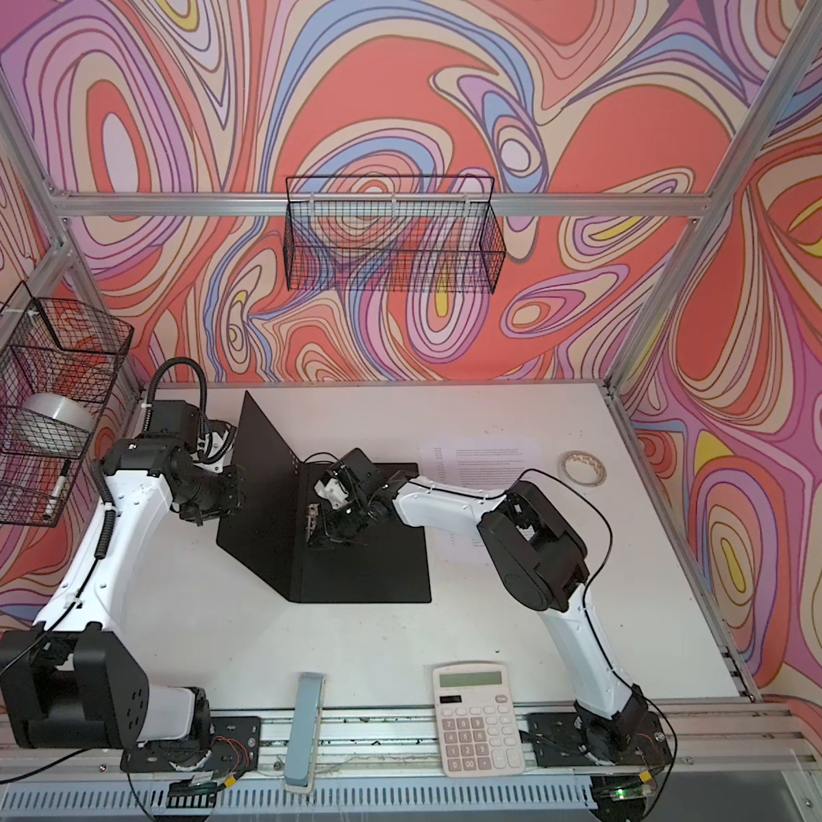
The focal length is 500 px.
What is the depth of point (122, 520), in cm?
49.6
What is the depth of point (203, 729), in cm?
65.9
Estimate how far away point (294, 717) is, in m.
0.724
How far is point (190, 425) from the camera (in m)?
0.667
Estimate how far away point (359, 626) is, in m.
0.862
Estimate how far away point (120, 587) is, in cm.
45.7
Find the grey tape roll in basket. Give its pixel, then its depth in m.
(48, 419), 0.706 m
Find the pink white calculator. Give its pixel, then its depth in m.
(480, 734), 0.738 m
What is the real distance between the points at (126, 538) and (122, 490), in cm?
6.2
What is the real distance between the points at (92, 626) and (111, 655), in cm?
3.4
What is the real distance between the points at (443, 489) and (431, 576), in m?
0.294
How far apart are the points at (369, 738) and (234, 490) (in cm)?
43.0
